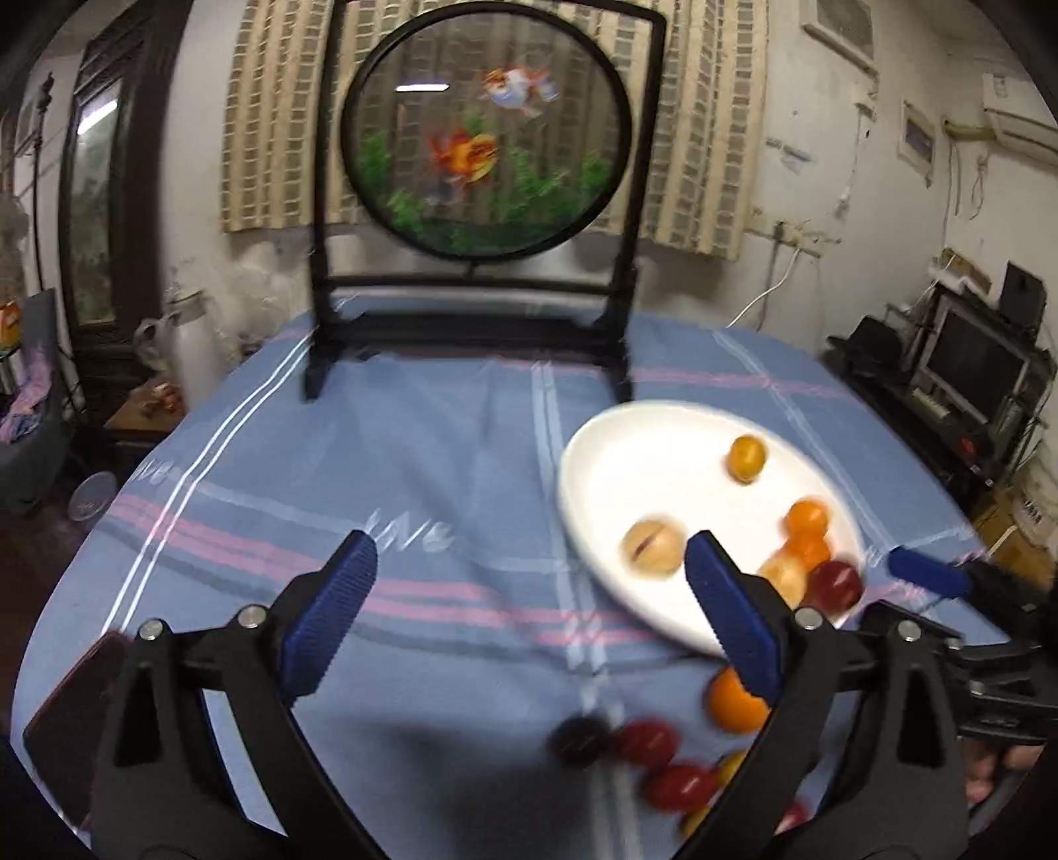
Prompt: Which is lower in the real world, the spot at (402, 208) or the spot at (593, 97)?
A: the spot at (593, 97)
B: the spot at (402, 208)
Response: B: the spot at (402, 208)

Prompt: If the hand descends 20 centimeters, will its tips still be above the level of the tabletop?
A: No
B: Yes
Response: A: No

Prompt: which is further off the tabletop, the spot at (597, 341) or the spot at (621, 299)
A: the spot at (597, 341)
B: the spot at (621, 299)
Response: B: the spot at (621, 299)

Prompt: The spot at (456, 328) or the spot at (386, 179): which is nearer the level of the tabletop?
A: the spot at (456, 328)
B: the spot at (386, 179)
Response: A: the spot at (456, 328)

